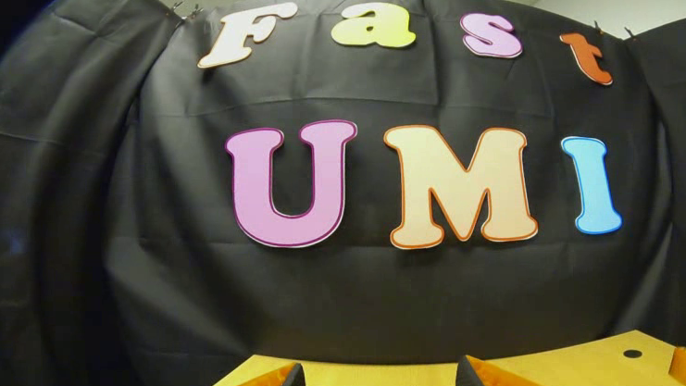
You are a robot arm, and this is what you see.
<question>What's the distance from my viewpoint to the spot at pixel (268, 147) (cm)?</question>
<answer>I'd say 71.6 centimeters.</answer>
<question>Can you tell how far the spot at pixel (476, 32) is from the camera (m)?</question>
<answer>I'd estimate 0.733 meters.</answer>
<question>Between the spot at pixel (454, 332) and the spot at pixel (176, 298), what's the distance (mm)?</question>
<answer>About 718 millimeters, straight-line.</answer>
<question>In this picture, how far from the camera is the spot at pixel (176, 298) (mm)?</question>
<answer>Its depth is about 651 millimeters.</answer>
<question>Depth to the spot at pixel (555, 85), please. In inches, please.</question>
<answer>Close to 25.8 inches.</answer>
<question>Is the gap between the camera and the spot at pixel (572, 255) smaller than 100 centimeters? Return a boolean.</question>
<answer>true</answer>
